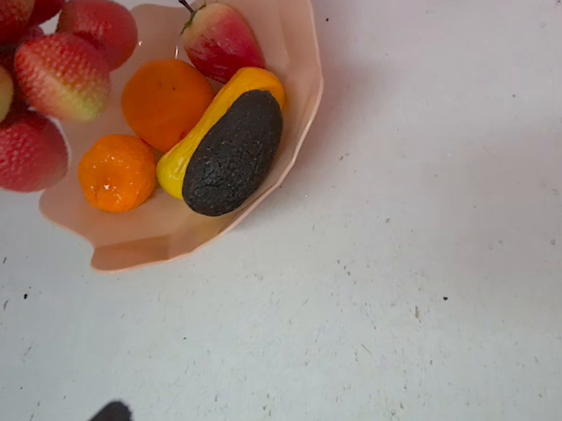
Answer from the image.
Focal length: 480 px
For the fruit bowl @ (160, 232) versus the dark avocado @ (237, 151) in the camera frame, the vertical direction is down.
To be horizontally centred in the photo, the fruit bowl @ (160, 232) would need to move right.
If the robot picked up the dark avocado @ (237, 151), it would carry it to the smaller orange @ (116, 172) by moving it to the left in the frame.
